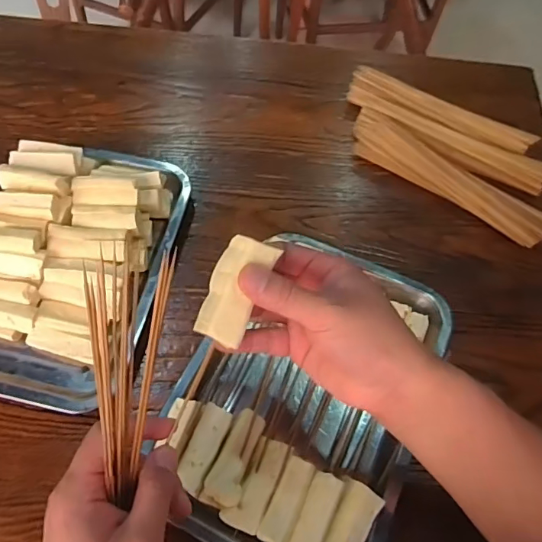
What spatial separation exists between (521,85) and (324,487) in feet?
2.100

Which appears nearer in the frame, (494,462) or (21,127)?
(494,462)

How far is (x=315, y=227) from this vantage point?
0.571 metres

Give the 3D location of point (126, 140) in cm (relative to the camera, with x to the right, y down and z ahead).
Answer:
(-18.7, -16.8, 61.8)

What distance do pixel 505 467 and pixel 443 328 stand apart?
189mm

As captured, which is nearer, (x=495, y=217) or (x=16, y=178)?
(x=16, y=178)

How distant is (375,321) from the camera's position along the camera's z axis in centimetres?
30.3

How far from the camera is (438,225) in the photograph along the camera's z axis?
58.7 cm

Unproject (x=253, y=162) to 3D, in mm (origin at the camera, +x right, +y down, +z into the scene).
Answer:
(-23, -139, 626)

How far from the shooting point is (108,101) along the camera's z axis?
0.660 metres

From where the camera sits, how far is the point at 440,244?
1.876 feet

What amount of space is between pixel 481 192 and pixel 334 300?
1.126 feet

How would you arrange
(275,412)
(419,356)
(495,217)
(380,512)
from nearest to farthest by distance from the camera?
(419,356)
(380,512)
(275,412)
(495,217)

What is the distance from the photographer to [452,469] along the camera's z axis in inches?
12.94

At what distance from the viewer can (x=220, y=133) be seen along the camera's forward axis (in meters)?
0.650

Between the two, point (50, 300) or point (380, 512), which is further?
point (50, 300)

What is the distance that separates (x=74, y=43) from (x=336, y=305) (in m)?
0.641

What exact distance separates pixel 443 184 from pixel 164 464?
0.445m

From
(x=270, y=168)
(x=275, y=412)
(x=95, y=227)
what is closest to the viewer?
(x=275, y=412)

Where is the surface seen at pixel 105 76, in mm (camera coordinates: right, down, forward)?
(-239, -280, 694)

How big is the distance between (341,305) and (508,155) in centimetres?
41.0

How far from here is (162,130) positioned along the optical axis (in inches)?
25.06

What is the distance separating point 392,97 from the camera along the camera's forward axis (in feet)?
2.120
